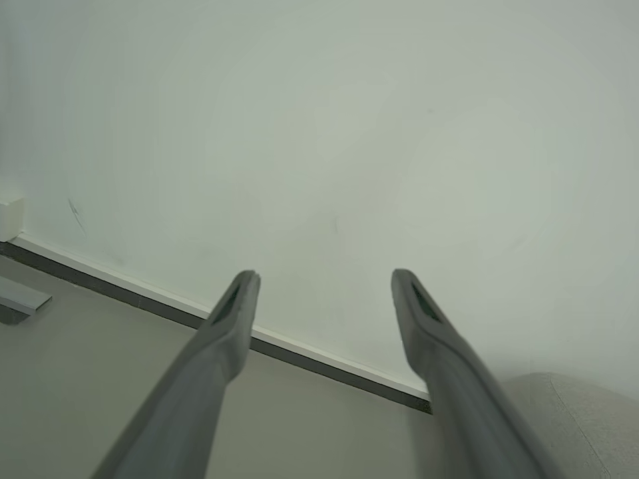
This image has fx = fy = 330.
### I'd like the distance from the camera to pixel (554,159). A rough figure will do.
around 52cm

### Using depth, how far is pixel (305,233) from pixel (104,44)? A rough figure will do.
around 43cm

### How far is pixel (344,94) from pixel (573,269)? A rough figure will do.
around 54cm

